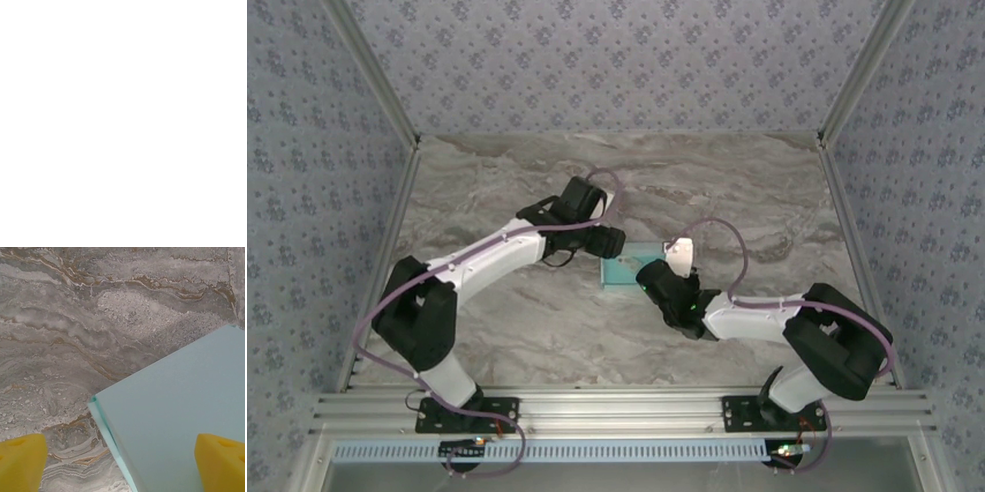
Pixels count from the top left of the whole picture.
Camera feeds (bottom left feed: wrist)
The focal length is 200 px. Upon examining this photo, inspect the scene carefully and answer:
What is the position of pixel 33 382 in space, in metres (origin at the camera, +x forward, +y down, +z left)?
(0.199, 0.013, 0.089)

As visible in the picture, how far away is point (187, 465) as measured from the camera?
0.352 feet

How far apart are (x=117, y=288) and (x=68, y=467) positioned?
19.6 cm

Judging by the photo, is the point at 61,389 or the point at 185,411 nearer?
the point at 185,411

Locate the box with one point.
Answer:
[197,410]

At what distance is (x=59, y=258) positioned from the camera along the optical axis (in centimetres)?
22.1

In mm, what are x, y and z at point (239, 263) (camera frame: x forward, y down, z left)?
(254, -135, -148)

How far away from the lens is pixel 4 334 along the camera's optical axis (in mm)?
202

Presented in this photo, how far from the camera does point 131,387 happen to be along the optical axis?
16.2 cm

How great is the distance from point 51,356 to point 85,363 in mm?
36

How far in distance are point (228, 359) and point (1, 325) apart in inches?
8.55

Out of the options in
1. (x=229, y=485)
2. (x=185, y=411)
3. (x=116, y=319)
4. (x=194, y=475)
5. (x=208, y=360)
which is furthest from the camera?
(x=116, y=319)

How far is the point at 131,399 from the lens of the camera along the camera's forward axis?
0.150 m

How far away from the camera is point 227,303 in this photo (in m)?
0.244

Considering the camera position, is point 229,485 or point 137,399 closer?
point 229,485

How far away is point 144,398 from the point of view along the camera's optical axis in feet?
0.490

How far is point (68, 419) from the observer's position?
0.199 m

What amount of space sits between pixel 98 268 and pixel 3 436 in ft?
0.666
